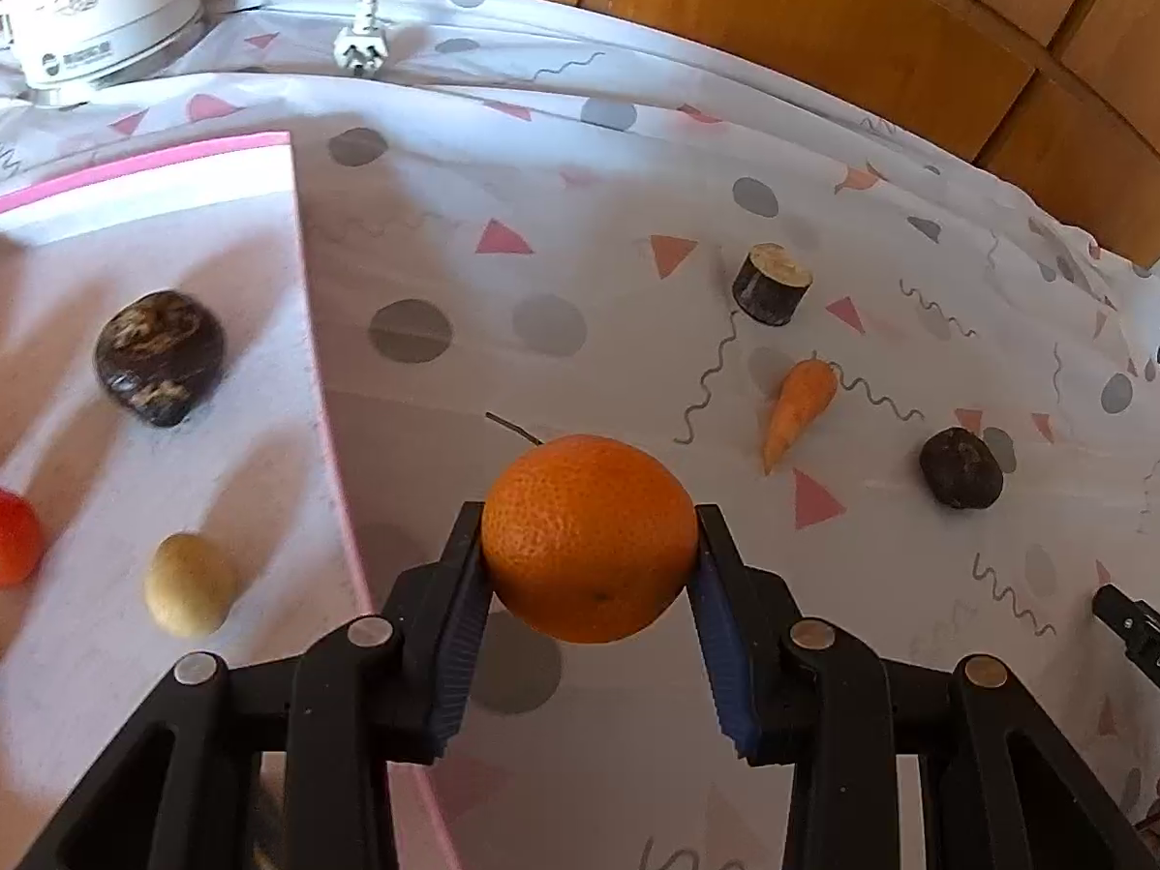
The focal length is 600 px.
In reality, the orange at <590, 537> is 3.7cm wide.
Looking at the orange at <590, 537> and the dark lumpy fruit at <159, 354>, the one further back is the dark lumpy fruit.
